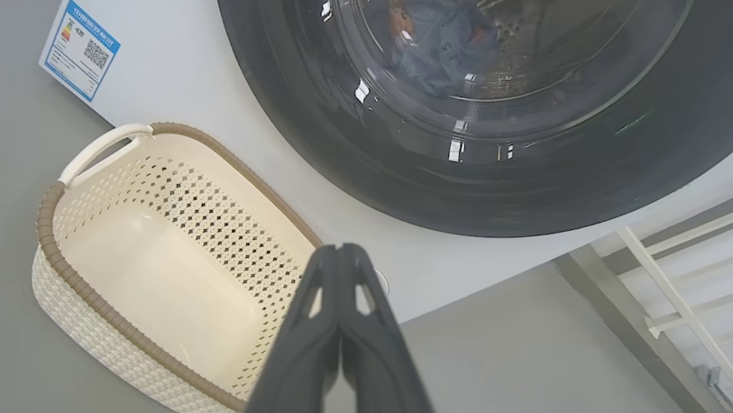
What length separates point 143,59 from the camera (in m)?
0.463

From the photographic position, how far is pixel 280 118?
0.427 m

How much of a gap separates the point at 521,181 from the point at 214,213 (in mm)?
351

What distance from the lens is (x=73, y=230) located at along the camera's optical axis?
43.9 cm

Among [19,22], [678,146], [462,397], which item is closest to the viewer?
[678,146]

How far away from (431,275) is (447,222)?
0.466 ft

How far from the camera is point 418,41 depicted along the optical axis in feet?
1.601

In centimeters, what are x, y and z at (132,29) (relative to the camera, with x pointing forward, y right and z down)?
(44.3, -24.7, -18.7)

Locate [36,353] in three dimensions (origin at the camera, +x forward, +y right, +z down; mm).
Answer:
(389, -299, 134)

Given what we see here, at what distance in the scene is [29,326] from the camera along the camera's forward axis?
1.297 ft

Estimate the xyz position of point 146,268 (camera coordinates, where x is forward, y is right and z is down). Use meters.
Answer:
(0.503, -0.253, 0.072)

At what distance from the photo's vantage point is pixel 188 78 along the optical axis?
0.466 meters

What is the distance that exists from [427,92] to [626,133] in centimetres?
19.5

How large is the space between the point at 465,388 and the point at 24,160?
74.9 centimetres

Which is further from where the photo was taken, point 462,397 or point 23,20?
point 462,397

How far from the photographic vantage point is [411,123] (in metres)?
0.443

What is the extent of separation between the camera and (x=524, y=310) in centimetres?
113.5

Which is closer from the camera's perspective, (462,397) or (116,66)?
(116,66)

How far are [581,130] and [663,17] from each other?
0.107 m

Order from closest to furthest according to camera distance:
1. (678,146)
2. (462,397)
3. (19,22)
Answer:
(678,146) → (19,22) → (462,397)

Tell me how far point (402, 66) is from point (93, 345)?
39.8cm

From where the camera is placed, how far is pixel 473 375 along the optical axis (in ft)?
2.765
